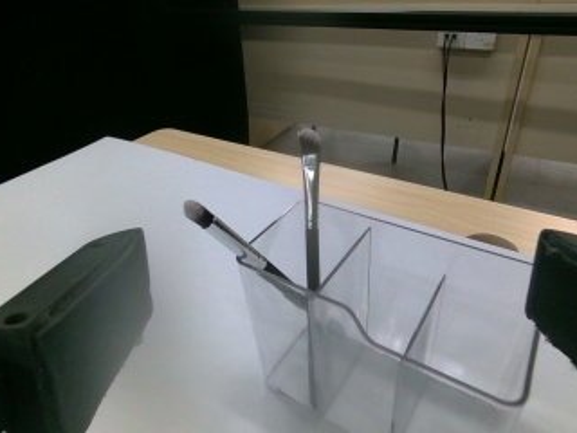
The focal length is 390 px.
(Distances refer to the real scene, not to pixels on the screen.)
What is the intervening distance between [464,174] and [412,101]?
459 millimetres

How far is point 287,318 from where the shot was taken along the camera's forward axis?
0.602 ft

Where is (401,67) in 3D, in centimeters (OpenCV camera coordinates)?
(39.6, -52.2, 135.5)

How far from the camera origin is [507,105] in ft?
4.104

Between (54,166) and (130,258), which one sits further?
(54,166)

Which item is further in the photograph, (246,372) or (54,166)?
(54,166)

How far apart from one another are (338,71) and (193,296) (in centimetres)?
135.9

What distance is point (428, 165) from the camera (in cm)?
180.1

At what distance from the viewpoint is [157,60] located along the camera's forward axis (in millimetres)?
1215

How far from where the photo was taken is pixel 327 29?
142.7cm

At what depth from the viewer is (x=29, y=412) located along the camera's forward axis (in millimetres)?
59

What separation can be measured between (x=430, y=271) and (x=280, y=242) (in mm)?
78

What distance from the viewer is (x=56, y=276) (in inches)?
2.69

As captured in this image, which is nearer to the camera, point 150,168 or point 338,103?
point 150,168

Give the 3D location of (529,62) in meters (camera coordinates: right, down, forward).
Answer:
(0.732, -0.469, 1.156)

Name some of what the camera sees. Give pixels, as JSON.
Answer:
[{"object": "organizer", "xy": [424, 359]}]

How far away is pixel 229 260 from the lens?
0.338 meters

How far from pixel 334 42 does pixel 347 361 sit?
145.6 cm
